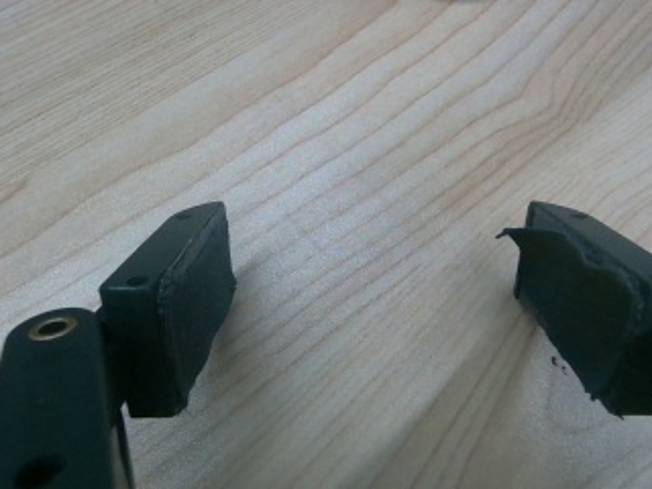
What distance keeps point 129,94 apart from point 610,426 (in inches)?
6.20

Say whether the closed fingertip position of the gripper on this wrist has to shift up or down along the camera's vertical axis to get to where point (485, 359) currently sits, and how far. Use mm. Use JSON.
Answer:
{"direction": "down", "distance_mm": 25}

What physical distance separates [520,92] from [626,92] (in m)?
0.03

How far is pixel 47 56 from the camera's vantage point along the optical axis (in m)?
0.14

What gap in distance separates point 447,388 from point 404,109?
0.266ft

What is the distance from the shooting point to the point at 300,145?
0.422 ft

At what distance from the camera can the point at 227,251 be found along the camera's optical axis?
9.8cm

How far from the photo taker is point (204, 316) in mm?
84

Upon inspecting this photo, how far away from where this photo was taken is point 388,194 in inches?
4.78

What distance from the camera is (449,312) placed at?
10.8 centimetres

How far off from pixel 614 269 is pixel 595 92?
9.3cm

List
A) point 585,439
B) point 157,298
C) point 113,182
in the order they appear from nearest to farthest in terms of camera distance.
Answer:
1. point 157,298
2. point 585,439
3. point 113,182

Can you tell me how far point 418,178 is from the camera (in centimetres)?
12.3

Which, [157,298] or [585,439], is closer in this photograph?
[157,298]

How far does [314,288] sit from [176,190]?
0.158ft

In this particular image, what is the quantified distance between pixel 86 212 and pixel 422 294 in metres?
0.09

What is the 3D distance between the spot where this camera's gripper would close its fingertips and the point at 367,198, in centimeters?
1.8

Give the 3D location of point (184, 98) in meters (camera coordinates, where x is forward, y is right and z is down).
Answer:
(0.137, -0.043, -0.045)

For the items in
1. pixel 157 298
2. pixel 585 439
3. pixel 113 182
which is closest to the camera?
pixel 157 298

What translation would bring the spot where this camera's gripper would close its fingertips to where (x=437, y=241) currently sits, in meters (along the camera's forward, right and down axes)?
(0.004, 0.015, -0.003)

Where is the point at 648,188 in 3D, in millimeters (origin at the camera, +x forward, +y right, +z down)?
(120, 91, -16)

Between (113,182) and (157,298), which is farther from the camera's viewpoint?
(113,182)

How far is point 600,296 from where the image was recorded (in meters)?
0.07

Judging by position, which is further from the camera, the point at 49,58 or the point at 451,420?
the point at 49,58

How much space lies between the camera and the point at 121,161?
0.13 m

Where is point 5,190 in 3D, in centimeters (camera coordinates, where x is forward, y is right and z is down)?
(12.5, -8.9, -1.5)

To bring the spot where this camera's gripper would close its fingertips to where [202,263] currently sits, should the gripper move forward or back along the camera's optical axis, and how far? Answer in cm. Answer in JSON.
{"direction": "back", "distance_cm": 2.8}
